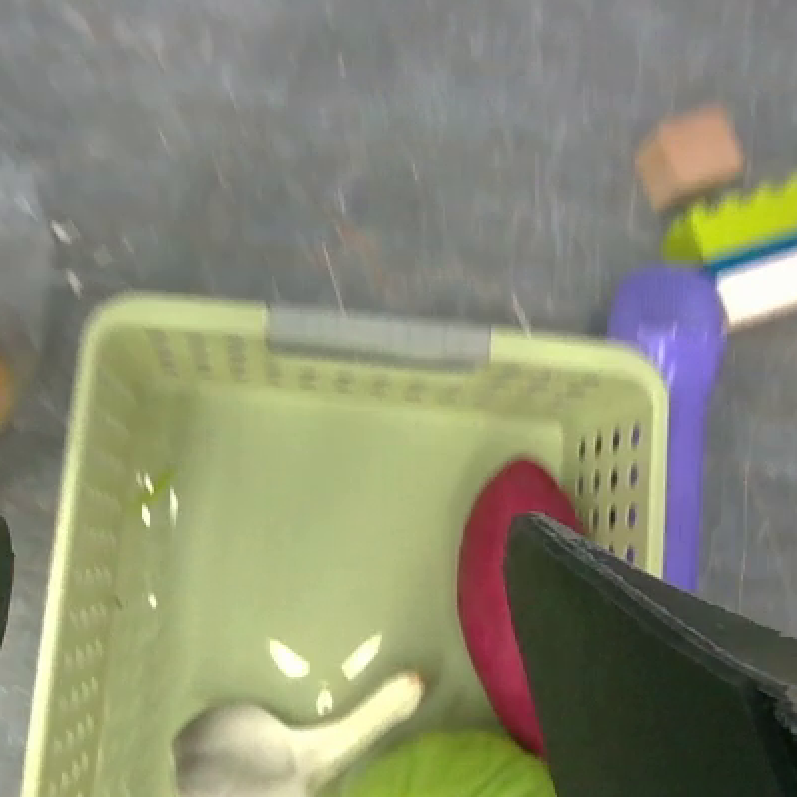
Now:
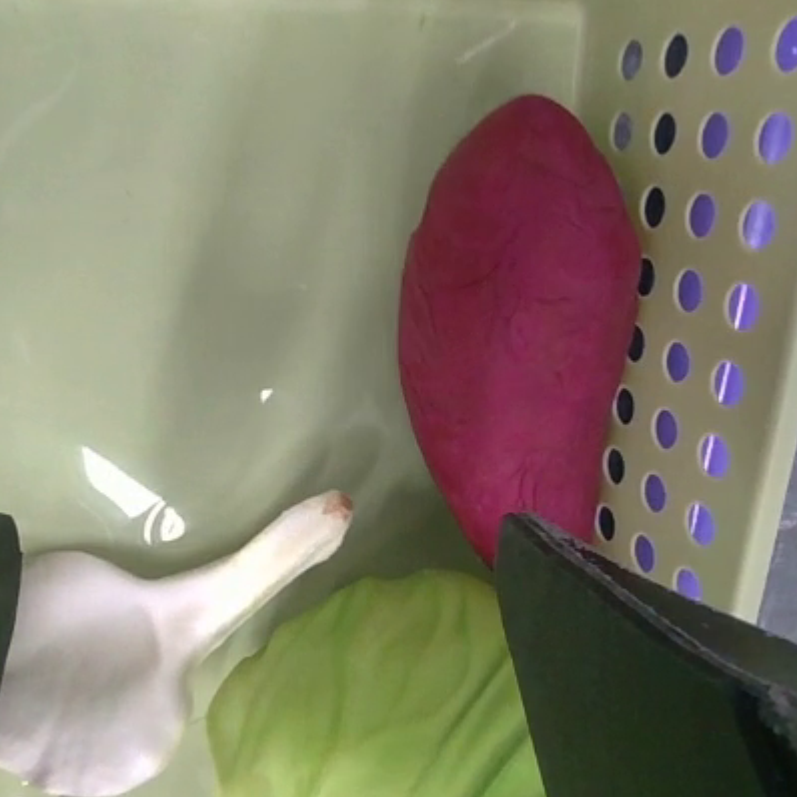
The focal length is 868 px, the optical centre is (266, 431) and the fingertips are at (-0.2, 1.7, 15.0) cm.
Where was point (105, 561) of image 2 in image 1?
[268, 709]
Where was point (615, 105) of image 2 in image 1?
[576, 471]
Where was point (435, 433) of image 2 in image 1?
[475, 634]
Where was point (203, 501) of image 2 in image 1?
[336, 681]
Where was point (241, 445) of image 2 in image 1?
[360, 646]
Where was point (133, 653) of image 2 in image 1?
[280, 765]
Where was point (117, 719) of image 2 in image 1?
out of view
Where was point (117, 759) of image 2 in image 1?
out of view
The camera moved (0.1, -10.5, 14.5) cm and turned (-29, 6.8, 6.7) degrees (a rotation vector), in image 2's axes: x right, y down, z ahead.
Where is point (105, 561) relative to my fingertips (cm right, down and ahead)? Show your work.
Match in image 1: (268, 709)
Lens distortion: small
Corrected for the turn = (268, 709) rotated by (29, -6.8, -6.7) degrees = (170, 263)
Parallax in y = 263 - 561 = -298 px
Pixels from centre = 263 - 431 = -168 px
Depth = (focal length × move down - pixels from centre × move ahead) / parallax = (868 × (-10.5) - (-168) × 14.5) / (-298) = (-9114 - (-2436)) / (-298) = -6678 / (-298) = 22.4 cm
Right of the camera = (x - centre x) × depth / focal length = (105 - 266) × 22.4 / 868 = -4.2 cm
Down from the camera = (y - centre y) × depth / focal length = (561 - 431) × 22.4 / 868 = 3.4 cm
Offset = (right, down, depth) - fingertips = (-4.2, 3.4, 22.4) - (-0.2, 1.7, 15.0) = (-4.0, 1.7, 7.4) cm
If I closed now, would that point be between the fingertips? no
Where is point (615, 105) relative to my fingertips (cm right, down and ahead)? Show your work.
Match in image 1: (576, 471)
Lens distortion: small
Corrected for the turn = (576, 471) rotated by (29, -6.8, -6.7) degrees = (468, -27)
Parallax in x = 468 - 615 = -147 px
Pixels from centre = 468 - 266 = 202 px
Depth = (focal length × move right - pixels from centre × move ahead) / parallax = (868 × 0.1 - 202 × 14.5) / (-147) = (86.8 - 2929) / (-147) = -2842.2 / (-147) = 19.3 cm
Right of the camera = (x - centre x) × depth / focal length = (615 - 266) × 19.3 / 868 = 7.8 cm
Down from the camera = (y - centre y) × depth / focal length = (105 - 431) × 19.3 / 868 = -7.2 cm
Offset = (right, down, depth) - fingertips = (7.8, -7.2, 19.3) - (-0.2, 1.7, 15.0) = (8.0, -8.9, 4.3) cm
If I closed now, would that point be between the fingertips? no
